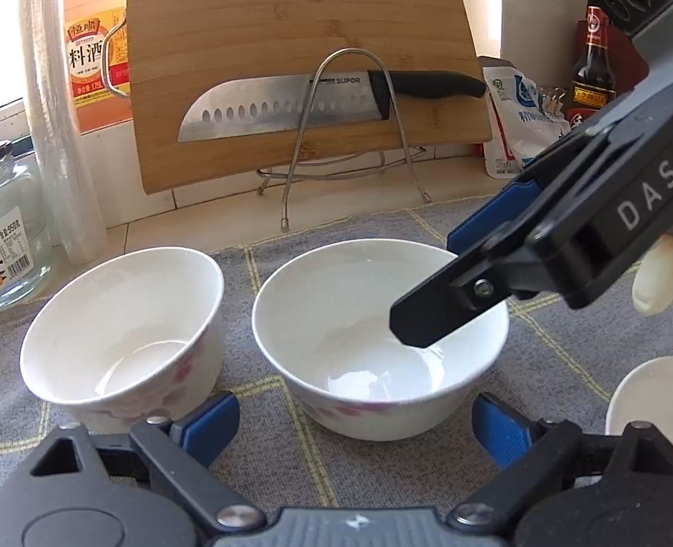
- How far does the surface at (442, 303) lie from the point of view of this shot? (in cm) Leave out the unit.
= 11.9
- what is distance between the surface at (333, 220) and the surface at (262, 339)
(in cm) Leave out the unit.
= 21.8
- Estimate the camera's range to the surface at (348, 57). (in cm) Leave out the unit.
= 33.7
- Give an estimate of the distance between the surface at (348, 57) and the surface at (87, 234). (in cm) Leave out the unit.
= 29.1
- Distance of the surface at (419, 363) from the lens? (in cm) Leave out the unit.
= 20.2
